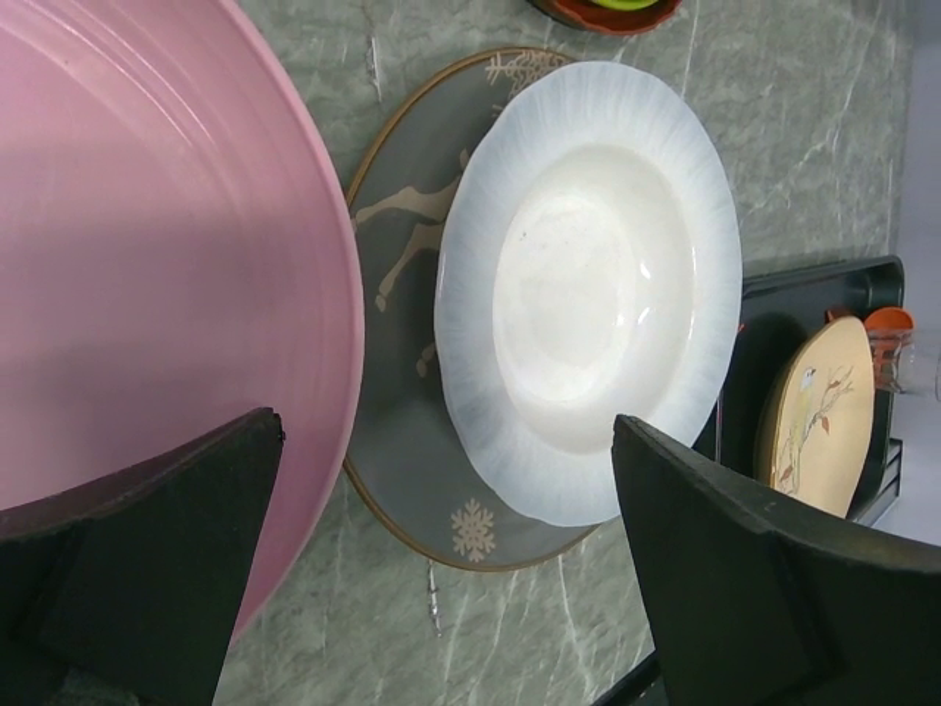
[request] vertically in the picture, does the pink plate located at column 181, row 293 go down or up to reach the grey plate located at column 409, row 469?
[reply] Down
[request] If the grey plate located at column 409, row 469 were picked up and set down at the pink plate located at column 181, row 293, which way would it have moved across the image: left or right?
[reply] Left
